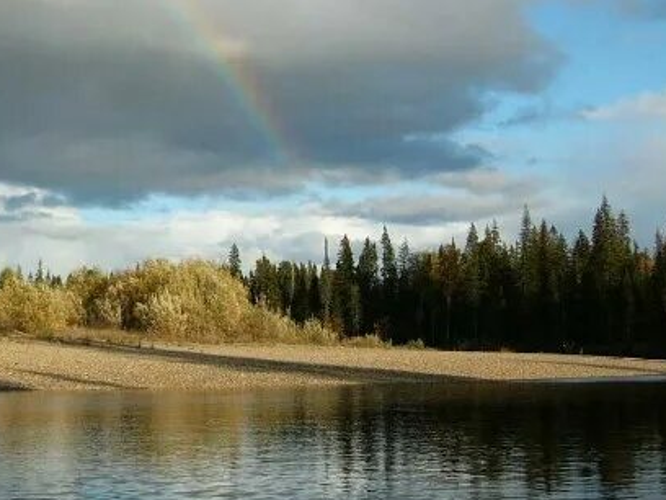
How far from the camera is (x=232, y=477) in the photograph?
28359mm

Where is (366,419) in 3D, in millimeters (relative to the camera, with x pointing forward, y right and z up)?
(45071, 1225, -6237)

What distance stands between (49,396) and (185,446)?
78.0ft

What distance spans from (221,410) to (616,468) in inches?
802

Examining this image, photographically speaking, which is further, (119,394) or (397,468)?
(119,394)

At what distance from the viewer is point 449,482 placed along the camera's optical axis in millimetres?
27864

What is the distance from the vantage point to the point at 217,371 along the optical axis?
230 ft

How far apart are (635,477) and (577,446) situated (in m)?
6.42

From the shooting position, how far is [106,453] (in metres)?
32.9

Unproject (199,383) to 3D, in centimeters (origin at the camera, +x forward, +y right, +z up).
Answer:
(6551, -719, -719)

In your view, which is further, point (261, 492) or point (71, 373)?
point (71, 373)

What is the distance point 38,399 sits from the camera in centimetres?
5380

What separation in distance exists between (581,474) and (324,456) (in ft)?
23.0

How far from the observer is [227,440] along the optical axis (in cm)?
3646

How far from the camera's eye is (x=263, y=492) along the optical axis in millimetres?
26110

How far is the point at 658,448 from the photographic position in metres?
35.5

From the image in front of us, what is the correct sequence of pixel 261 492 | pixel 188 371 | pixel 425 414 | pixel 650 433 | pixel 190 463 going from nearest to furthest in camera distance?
pixel 261 492 < pixel 190 463 < pixel 650 433 < pixel 425 414 < pixel 188 371

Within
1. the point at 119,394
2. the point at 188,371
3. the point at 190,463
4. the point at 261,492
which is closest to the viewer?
the point at 261,492

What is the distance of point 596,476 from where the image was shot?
2938 centimetres

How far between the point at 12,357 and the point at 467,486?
161 feet

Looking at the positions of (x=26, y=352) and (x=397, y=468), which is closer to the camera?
(x=397, y=468)

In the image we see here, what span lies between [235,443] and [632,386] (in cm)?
4133

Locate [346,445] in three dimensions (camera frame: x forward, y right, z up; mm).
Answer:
(35738, 398, -5711)
